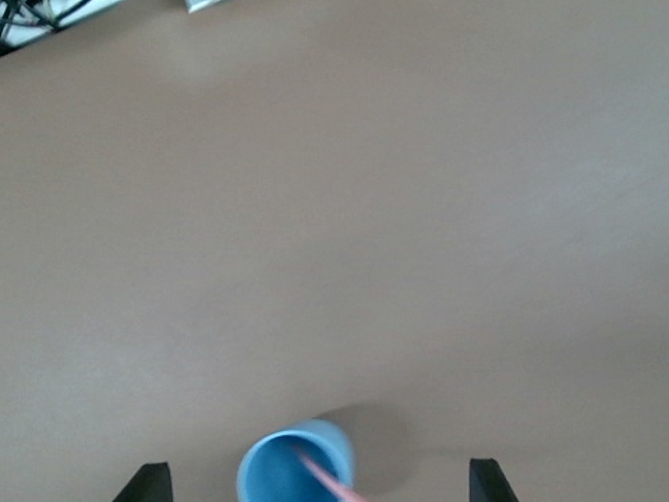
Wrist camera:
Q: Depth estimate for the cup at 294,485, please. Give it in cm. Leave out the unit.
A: 43.8
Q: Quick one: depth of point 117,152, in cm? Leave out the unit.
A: 54.4
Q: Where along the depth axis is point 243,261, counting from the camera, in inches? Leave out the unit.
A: 20.2
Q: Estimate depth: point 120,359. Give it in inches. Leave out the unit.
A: 20.5
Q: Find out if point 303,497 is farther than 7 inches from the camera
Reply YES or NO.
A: YES
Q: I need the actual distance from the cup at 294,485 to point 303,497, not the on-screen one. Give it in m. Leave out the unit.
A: 0.012
